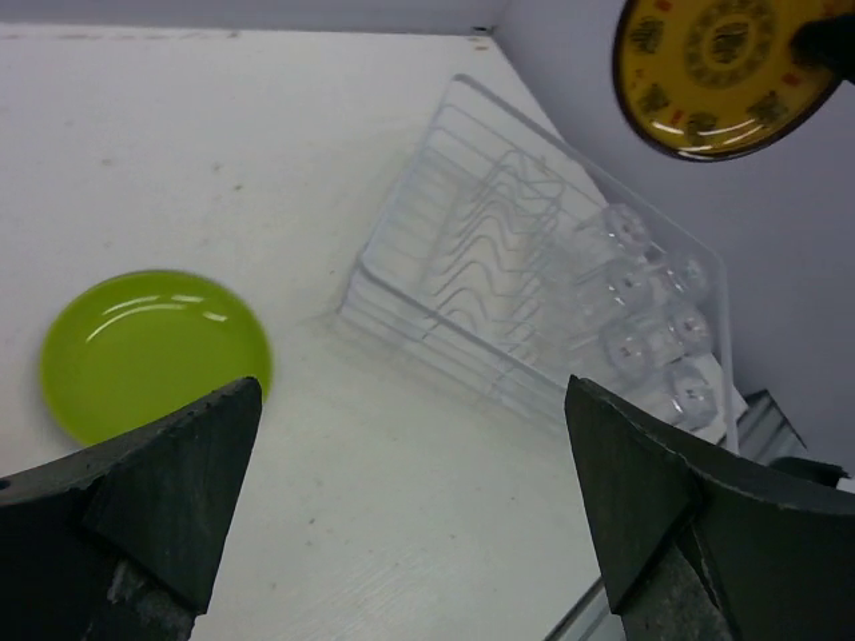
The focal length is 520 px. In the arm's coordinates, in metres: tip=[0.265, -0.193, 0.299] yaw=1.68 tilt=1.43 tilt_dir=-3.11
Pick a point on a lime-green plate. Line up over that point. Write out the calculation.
Lime-green plate: at (147, 341)
Going straight down, the gripper lands at: (237, 554)
Error right in the image ≈ -0.094 m
Error up in the image ≈ 0.137 m
Image right, in the arm's axes = (cos(yaw), sin(yaw)) = (cos(1.68), sin(1.68)) = (-0.109, 0.994)
Image up, in the arm's axes = (-sin(yaw), cos(yaw)) = (-0.994, -0.109)
Move = error right × image right + error up × image up = -0.094 × (-0.109, 0.994) + 0.137 × (-0.994, -0.109) = (-0.126, -0.108) m
Target = tip + move = (0.265, -0.193) + (-0.126, -0.108) = (0.139, -0.301) m
Distance to move = √((-0.126)² + (-0.108)²) = 0.166 m
Lined up before the move (within 0.02 m)? 0.166 ≥ 0.02, so no
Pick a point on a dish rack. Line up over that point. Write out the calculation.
Dish rack: at (452, 279)
Going straight down, the gripper lands at: (237, 554)
Error right in the image ≈ 0.168 m
Error up in the image ≈ 0.285 m
Image right, in the arm's axes = (cos(yaw), sin(yaw)) = (cos(1.68), sin(1.68)) = (-0.109, 0.994)
Image up, in the arm's axes = (-sin(yaw), cos(yaw)) = (-0.994, -0.109)
Move = error right × image right + error up × image up = 0.168 × (-0.109, 0.994) + 0.285 × (-0.994, -0.109) = (-0.302, 0.136) m
Target = tip + move = (0.265, -0.193) + (-0.302, 0.136) = (-0.037, -0.057) m
Distance to move = √((-0.302)² + 0.136²) = 0.331 m
Lined up before the move (within 0.02 m)? 0.331 ≥ 0.02, so no
